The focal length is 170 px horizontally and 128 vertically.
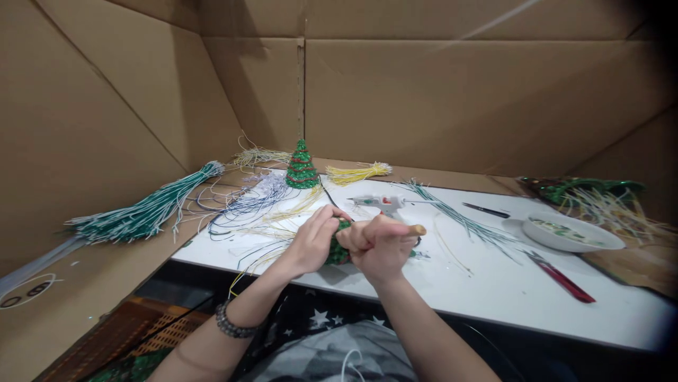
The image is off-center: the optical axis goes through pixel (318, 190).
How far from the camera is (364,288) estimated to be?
0.791 ft

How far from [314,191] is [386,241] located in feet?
1.14

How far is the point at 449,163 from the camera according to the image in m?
0.66

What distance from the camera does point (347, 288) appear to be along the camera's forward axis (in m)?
0.24

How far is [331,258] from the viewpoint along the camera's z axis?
0.22 m

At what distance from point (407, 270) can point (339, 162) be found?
0.52m

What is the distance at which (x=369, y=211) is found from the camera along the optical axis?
0.40 metres

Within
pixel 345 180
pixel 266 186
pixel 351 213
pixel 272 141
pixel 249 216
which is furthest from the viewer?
pixel 272 141

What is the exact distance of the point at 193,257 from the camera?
0.903ft

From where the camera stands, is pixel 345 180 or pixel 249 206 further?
pixel 345 180

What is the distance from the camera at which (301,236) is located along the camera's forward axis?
0.23 meters

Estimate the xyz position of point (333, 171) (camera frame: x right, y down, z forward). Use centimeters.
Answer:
(5.0, -8.3, 54.2)

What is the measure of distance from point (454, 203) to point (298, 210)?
42.5 centimetres

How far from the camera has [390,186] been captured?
0.52 meters

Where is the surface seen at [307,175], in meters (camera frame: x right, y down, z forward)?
(-0.030, -0.057, 0.466)

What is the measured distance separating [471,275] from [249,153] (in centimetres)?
75.4

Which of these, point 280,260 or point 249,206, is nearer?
point 280,260

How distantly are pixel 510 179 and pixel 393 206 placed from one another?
63.7 centimetres

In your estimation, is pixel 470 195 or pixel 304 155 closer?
pixel 304 155

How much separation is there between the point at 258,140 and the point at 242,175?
0.27 metres

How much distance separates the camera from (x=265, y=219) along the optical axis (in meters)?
0.36

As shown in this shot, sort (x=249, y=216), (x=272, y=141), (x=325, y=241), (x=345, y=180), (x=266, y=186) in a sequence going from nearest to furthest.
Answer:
1. (x=325, y=241)
2. (x=249, y=216)
3. (x=266, y=186)
4. (x=345, y=180)
5. (x=272, y=141)

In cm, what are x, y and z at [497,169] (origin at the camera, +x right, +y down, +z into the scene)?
(67.6, -10.8, 63.5)
